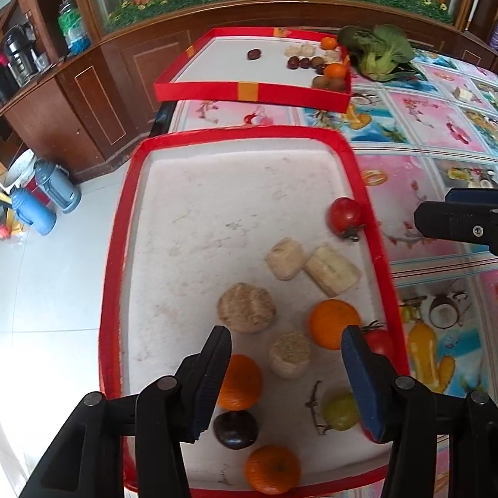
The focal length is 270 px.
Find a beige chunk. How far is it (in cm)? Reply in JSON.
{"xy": [328, 268], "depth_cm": 18.0}
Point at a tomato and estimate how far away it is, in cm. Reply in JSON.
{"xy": [345, 217], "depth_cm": 20.1}
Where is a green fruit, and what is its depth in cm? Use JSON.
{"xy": [340, 412], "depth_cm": 14.7}
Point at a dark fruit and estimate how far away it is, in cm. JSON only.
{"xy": [235, 430], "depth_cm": 13.4}
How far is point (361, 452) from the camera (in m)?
0.149
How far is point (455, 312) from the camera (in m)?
0.199
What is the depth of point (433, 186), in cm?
25.2
